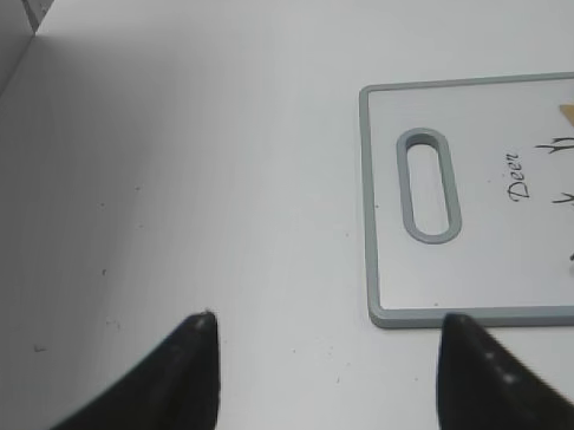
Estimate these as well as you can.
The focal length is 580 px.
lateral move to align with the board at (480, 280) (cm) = 9.9 to the right
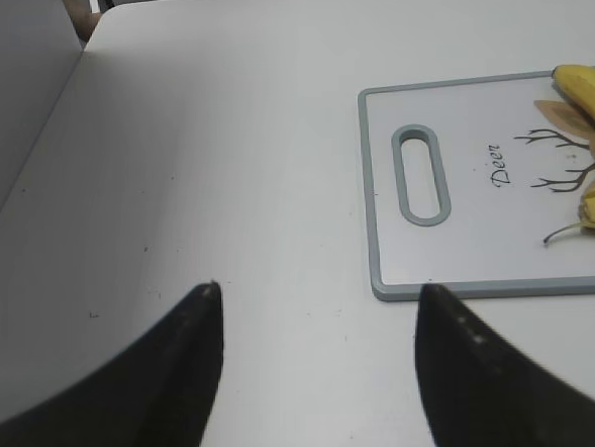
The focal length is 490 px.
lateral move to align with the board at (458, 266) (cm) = 10.3 to the right
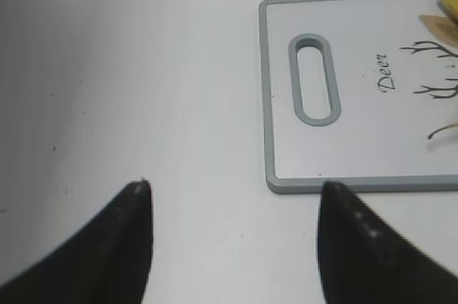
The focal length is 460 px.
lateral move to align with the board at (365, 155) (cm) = 10.6 to the right
